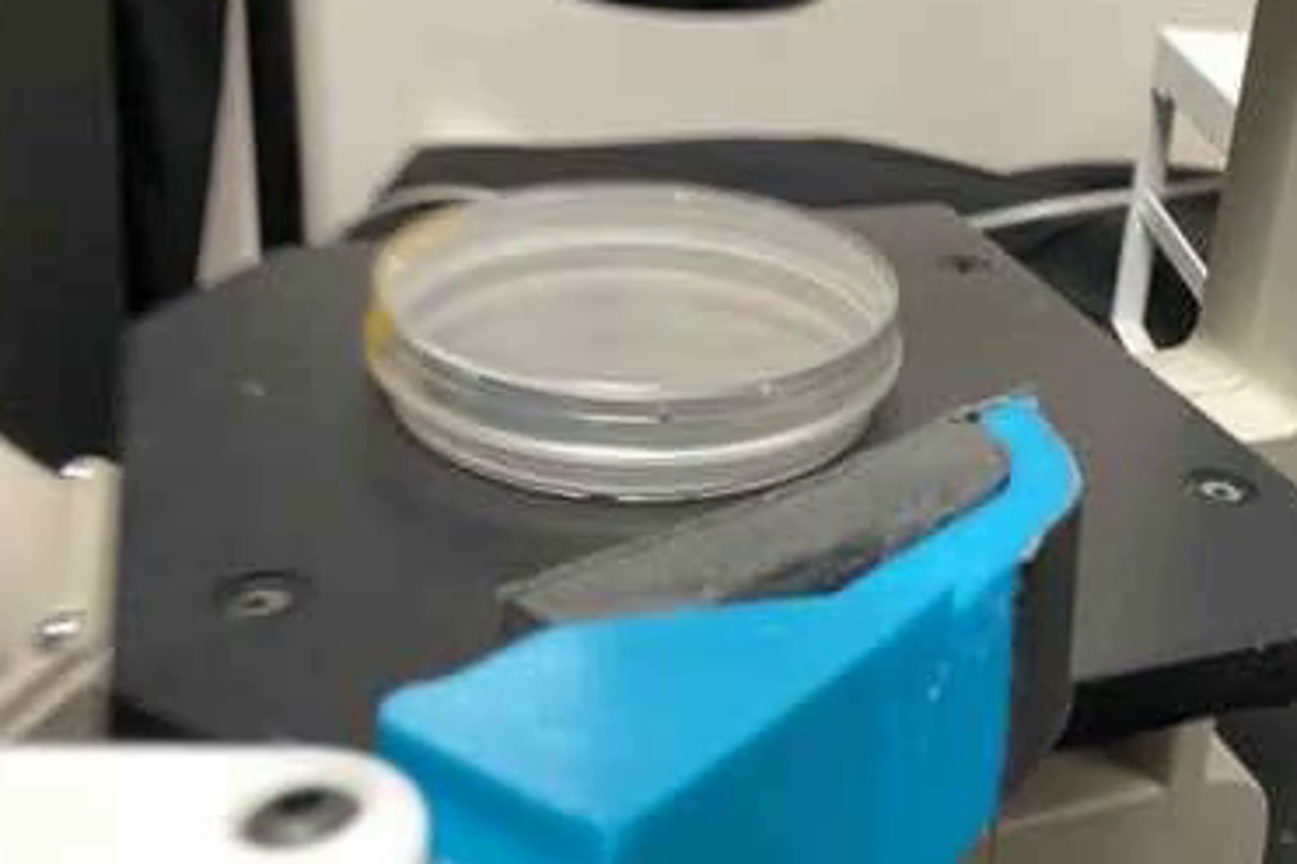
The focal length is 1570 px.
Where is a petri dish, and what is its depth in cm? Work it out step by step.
Location: (638, 341)
Edges: (368, 341), (900, 341)
Span in the image = 900 - 368 = 532 px
Actual span ≈ 9.1 cm
Depth = focal length · actual span / span in the image = 1570 · 9.1 / 532 = 26.9 cm
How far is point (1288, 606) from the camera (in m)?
0.241
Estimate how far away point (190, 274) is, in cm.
98.1
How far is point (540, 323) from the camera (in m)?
0.263
